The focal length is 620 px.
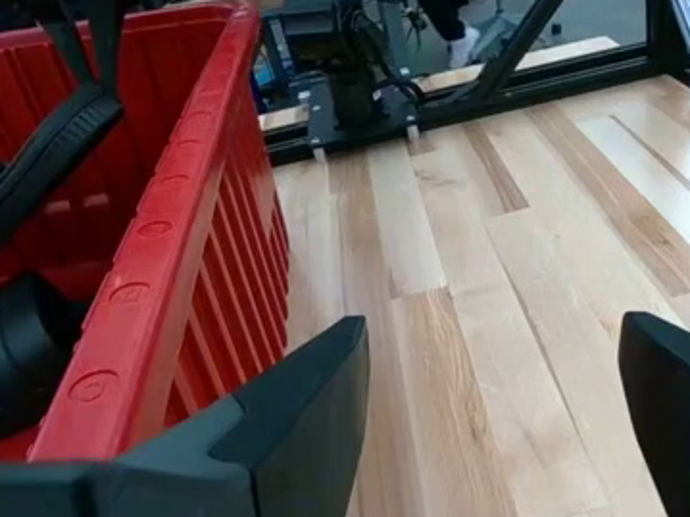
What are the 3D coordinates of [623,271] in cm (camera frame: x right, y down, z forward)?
(20.4, 1.0, 43.3)

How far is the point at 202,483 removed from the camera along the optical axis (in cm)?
5.6

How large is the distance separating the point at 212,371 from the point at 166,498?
0.629ft

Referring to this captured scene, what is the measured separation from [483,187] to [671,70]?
323mm

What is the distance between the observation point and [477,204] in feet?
1.87

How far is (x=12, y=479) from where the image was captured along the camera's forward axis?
0.126 feet

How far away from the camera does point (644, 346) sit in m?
0.09

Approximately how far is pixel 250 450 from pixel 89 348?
0.314ft

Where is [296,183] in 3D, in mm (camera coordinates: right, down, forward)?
(-51, -85, 717)

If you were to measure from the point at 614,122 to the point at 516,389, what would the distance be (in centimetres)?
39.9

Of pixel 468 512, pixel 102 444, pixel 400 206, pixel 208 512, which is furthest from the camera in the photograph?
pixel 400 206

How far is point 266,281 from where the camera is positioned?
401 millimetres

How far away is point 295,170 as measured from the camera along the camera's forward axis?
74.9cm

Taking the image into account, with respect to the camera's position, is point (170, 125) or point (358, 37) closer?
point (170, 125)

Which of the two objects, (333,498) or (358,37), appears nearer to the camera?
(333,498)

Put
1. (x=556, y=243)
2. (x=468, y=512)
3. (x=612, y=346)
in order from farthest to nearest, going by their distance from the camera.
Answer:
(x=556, y=243)
(x=612, y=346)
(x=468, y=512)

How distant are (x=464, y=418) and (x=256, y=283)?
0.14 meters

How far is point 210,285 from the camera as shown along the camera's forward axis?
249 millimetres

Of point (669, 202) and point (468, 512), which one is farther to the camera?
point (669, 202)

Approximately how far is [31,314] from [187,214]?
286 millimetres

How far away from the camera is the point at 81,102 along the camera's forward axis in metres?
0.42

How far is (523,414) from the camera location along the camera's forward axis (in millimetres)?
355

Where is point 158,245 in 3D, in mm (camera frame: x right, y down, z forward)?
(-51, -4, 184)
